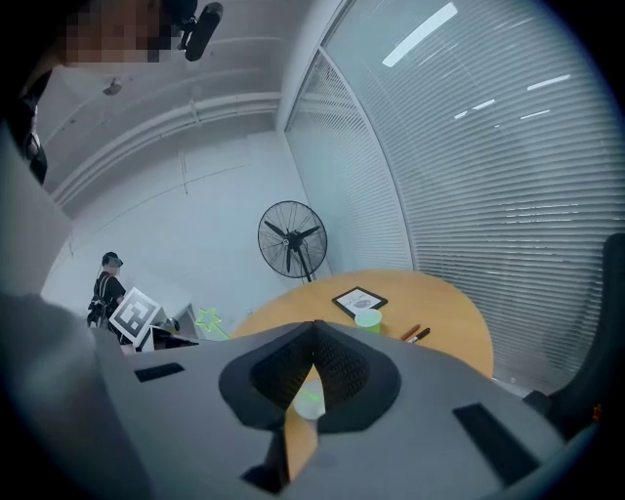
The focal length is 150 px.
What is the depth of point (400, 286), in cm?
58.1
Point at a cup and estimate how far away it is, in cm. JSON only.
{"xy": [369, 318], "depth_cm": 37.5}
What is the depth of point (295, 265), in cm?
155.7
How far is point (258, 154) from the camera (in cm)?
164.3
